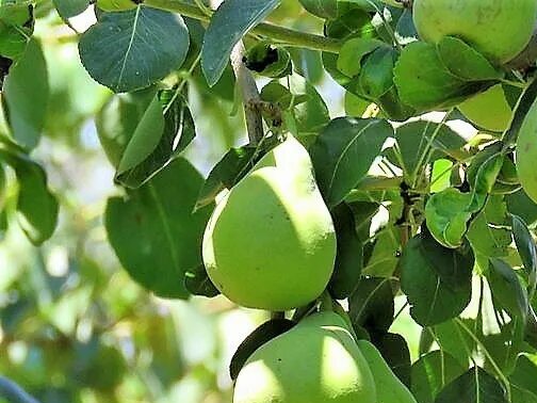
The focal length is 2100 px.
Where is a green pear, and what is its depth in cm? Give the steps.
Location: (273, 234)
Endpoints: (258, 306), (292, 138)
Apparent size = √((292 - 258)² + (306 - 138)²) = 171 px
Physical size ≈ 7.7 cm
Distance = focal length × physical size / apparent size = 2100 × 7.7 / 171 = 94.6 cm
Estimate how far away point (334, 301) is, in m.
0.99
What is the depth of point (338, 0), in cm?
104.9
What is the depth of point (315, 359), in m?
0.92
